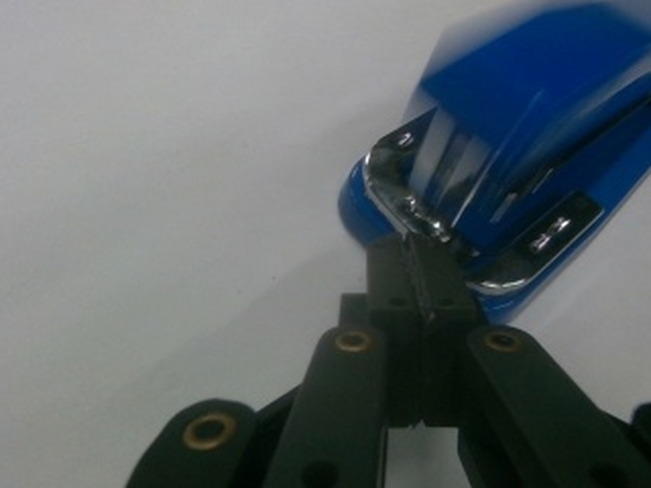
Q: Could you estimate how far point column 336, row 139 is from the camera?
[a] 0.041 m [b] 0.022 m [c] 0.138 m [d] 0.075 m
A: c
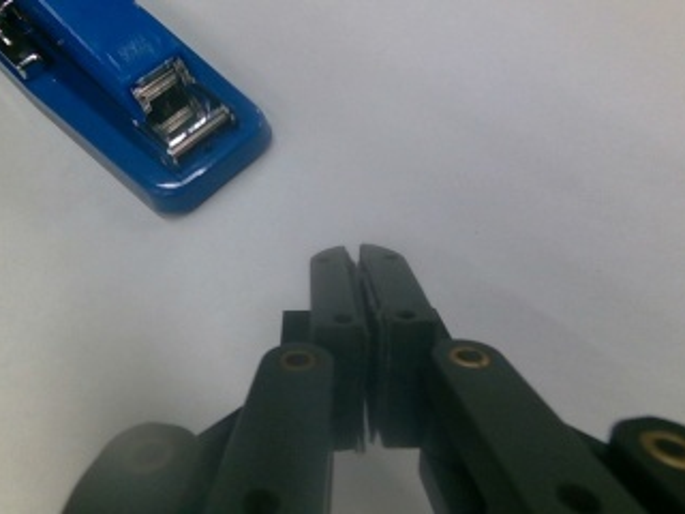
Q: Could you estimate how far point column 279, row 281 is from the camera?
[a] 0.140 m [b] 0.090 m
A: a
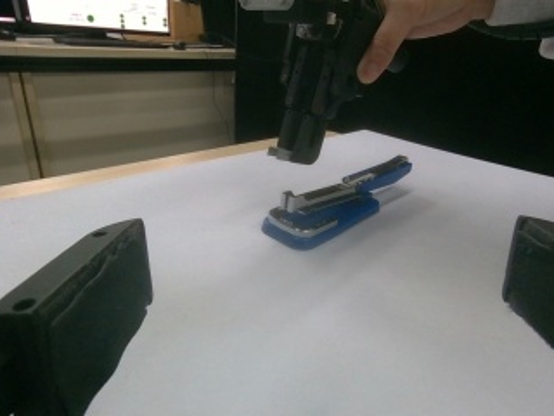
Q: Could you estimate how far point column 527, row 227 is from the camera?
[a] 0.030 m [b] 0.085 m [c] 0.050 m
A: b
